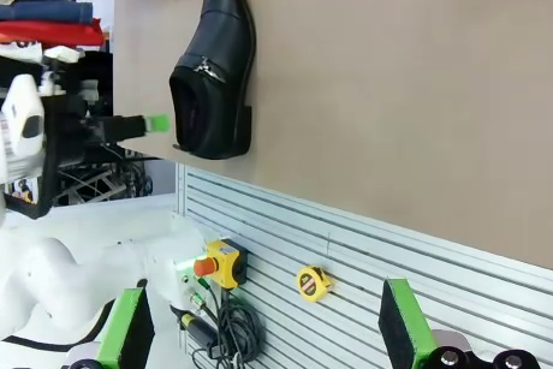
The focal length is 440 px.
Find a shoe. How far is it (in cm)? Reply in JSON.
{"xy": [208, 81], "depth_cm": 56.4}
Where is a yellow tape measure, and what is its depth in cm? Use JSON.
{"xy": [313, 283], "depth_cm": 71.5}
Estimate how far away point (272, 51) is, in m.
0.568
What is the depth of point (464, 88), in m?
0.365
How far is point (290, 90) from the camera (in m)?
0.548
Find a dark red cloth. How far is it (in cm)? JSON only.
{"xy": [46, 33], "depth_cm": 164.4}
